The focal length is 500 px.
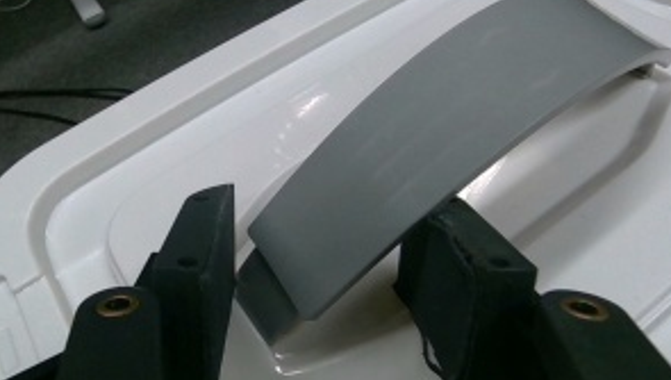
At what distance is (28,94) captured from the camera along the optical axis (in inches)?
50.50

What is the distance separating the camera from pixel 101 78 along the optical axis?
130.7 cm

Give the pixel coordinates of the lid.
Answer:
[592,226]

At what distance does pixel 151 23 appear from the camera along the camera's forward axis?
143.4cm

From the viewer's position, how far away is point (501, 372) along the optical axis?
0.081 meters

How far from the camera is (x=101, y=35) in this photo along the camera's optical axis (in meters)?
1.417

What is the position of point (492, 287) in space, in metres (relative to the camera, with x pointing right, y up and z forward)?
(0.023, -0.015, 0.077)

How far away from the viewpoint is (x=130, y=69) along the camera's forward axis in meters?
1.323

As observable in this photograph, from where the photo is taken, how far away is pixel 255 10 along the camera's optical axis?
1.447 metres

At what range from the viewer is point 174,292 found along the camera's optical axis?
7.4 centimetres
